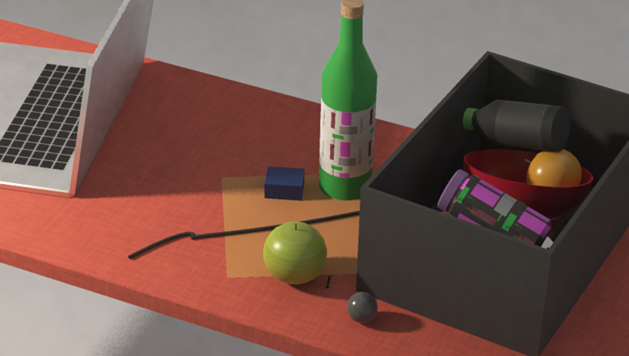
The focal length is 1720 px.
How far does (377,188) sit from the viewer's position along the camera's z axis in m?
2.206

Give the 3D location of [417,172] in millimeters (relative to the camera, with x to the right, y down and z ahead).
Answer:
(140, -7, 2321)

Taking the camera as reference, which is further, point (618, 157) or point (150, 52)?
point (150, 52)

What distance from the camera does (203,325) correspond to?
224.7 cm

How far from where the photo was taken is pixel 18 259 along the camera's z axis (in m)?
2.328

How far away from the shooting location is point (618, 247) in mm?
2358

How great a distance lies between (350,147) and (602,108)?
354mm

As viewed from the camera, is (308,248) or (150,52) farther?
(150,52)

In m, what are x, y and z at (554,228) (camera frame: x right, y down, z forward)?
(0.323, 0.067, 2.320)

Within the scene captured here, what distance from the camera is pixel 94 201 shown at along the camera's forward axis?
2.417 meters

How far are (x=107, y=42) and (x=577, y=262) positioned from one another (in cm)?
69.7

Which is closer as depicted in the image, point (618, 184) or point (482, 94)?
point (618, 184)

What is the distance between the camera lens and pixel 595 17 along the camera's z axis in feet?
13.825

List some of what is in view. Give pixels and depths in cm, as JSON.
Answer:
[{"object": "jar", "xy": [492, 209], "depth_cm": 213.2}]

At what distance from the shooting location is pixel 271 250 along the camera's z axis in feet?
7.359

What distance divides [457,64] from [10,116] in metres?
1.672

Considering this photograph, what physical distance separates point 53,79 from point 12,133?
0.152 meters

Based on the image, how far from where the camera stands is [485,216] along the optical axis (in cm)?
213.3
